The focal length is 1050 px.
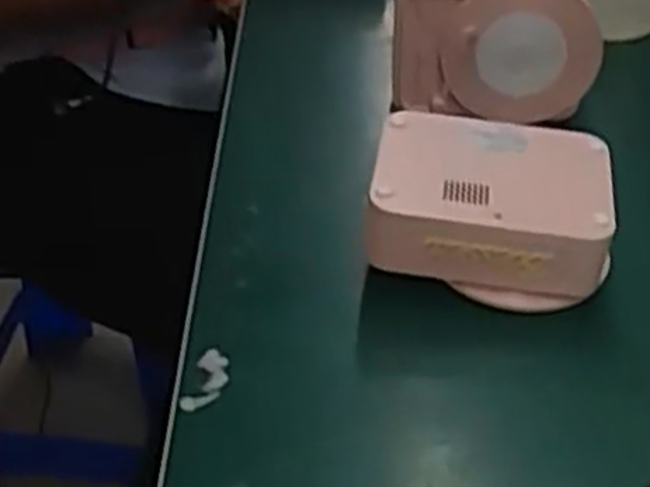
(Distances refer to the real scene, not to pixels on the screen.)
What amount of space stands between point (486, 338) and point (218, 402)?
0.14 meters

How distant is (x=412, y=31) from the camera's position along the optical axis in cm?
67.8

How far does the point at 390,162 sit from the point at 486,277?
3.19 inches

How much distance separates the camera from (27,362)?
155.0cm

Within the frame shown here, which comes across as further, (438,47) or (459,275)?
(438,47)

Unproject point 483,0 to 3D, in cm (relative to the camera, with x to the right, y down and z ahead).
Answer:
(9.8, -14.9, 64.3)

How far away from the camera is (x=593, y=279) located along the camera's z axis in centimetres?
54.4

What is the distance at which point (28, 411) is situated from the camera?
1.53 m

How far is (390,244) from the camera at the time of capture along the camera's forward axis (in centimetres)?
54.9

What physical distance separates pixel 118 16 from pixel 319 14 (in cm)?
18.5

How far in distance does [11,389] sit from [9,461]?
12.36 inches

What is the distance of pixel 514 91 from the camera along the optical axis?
68.3 centimetres

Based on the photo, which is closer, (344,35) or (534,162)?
(534,162)

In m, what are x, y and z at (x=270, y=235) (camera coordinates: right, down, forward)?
(-0.031, -0.005, 0.617)

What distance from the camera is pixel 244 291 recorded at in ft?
1.86

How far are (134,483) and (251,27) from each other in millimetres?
594

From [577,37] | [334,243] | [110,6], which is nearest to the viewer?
[334,243]

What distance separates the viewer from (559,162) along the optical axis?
56.2 cm

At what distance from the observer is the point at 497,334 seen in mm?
540

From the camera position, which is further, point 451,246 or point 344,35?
point 344,35

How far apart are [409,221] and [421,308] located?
0.05 metres

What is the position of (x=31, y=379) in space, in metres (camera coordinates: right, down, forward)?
(-0.419, 0.195, 1.537)

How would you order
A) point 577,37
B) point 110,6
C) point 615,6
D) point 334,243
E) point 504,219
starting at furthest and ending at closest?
point 110,6, point 615,6, point 577,37, point 334,243, point 504,219
